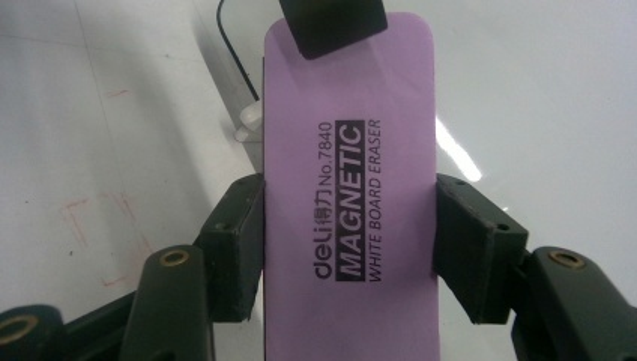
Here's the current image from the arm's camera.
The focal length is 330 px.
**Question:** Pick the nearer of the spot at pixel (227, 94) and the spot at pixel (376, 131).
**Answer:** The spot at pixel (376, 131) is in front.

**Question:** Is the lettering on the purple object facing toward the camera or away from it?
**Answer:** The lettering is facing toward the camera.

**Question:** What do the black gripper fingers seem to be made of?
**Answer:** Hard plastic

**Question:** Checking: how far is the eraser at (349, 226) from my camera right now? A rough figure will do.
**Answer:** About 3 inches.

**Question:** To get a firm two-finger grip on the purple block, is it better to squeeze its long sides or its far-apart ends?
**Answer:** Sides

